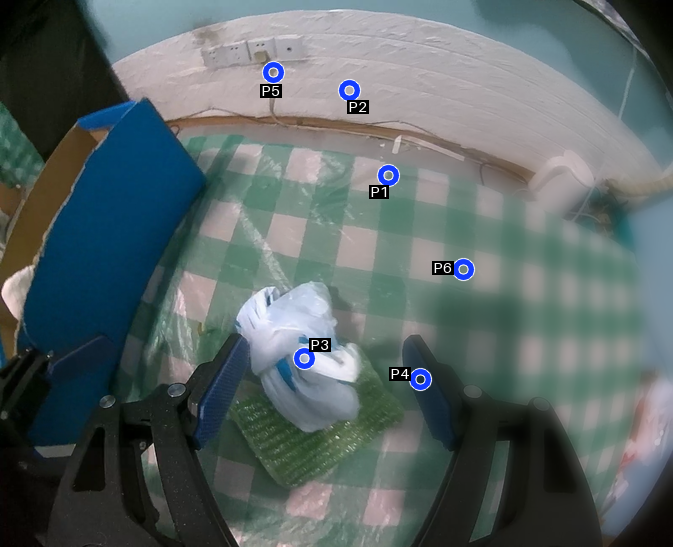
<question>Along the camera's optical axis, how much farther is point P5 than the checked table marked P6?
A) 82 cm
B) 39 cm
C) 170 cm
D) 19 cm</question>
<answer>B</answer>
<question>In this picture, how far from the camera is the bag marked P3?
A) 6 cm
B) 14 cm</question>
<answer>B</answer>
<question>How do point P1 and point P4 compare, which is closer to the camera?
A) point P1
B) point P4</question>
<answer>B</answer>
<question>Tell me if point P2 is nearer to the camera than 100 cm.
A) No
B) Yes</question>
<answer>B</answer>
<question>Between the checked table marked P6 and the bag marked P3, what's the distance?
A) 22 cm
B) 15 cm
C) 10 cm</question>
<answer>B</answer>
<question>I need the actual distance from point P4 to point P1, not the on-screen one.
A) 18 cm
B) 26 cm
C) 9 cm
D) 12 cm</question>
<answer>A</answer>
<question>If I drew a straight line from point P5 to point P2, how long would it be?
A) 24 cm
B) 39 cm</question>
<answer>A</answer>
